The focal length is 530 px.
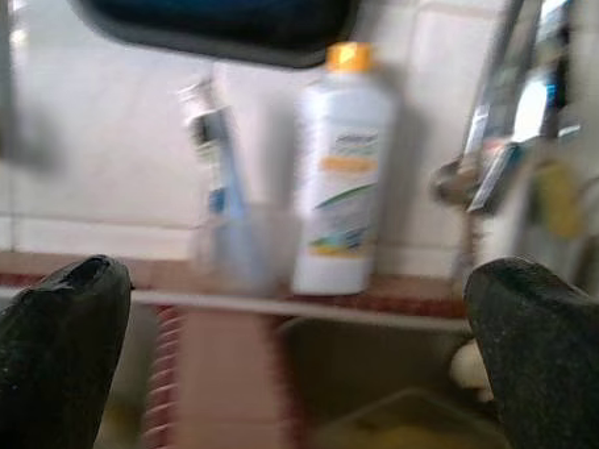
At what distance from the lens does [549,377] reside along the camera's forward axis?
7.7cm

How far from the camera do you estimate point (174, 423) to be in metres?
0.291

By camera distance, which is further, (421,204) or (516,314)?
(421,204)

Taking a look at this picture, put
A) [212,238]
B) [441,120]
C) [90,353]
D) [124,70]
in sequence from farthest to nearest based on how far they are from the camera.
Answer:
[441,120], [124,70], [212,238], [90,353]

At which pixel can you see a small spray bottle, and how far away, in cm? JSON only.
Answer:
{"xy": [227, 200], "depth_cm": 44.6}

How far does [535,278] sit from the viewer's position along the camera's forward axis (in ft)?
0.302

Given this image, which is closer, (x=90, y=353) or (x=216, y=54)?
(x=90, y=353)

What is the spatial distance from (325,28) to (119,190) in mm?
255

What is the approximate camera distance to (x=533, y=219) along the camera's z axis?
52.6cm

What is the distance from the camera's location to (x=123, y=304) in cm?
9.5

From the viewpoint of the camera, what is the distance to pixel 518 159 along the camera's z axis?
0.499m

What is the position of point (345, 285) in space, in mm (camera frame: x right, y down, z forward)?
(44, 59, 512)

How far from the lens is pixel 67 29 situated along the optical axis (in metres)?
0.483

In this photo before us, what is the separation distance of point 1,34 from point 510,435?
535 mm

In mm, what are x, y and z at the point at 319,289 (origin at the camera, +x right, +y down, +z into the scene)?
(18, 62, 504)

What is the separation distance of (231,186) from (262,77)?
143 mm

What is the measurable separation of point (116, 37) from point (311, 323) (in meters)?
0.322

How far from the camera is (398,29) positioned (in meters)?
0.533
